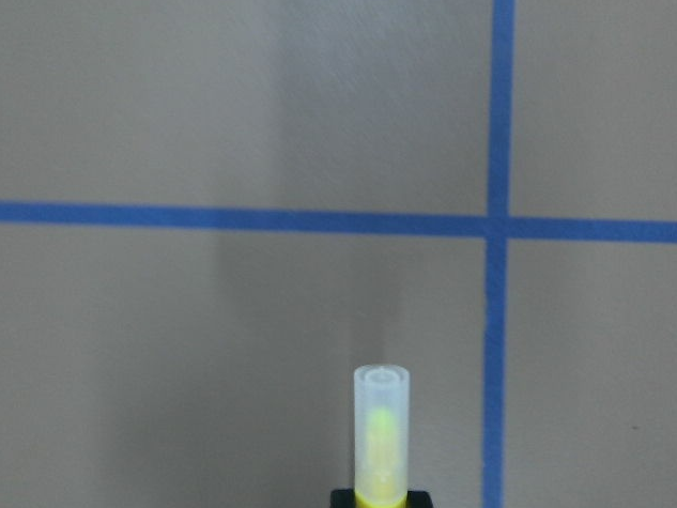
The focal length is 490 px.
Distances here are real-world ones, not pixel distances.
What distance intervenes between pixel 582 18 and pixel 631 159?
61 mm

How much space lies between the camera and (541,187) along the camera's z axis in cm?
20.5

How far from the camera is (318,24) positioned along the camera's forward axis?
0.659 feet

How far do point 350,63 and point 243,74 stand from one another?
44 millimetres

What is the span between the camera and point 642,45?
0.654 ft

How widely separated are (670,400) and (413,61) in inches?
7.11

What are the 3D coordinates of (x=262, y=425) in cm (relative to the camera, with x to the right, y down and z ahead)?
(-3.3, 7.4, 21.5)

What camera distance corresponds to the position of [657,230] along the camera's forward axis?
0.20 m

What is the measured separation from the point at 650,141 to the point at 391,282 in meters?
0.12

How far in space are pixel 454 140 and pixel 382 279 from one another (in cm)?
6.5

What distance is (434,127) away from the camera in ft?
0.67

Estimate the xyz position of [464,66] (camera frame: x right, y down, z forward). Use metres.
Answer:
(0.052, -0.077, 0.202)

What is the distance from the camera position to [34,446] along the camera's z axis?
0.712 feet

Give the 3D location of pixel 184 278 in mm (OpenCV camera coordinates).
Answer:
(-66, 10, 210)

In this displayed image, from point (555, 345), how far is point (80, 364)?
0.20m

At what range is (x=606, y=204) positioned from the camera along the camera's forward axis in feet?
0.67

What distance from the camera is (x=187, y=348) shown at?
213mm

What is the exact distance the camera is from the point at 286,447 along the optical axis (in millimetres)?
215
